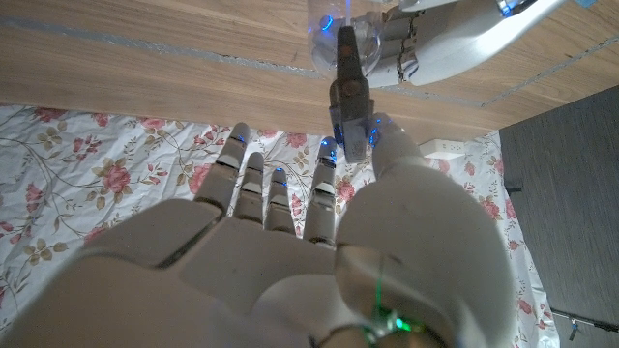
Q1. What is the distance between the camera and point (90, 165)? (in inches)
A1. 19.4 inches

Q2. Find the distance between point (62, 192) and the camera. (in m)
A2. 0.470 metres

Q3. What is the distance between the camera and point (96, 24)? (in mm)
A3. 289 millimetres

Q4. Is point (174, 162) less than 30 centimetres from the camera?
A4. nope

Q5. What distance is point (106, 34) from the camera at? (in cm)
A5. 30.4 centimetres

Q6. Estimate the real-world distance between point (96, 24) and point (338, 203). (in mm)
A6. 556 millimetres

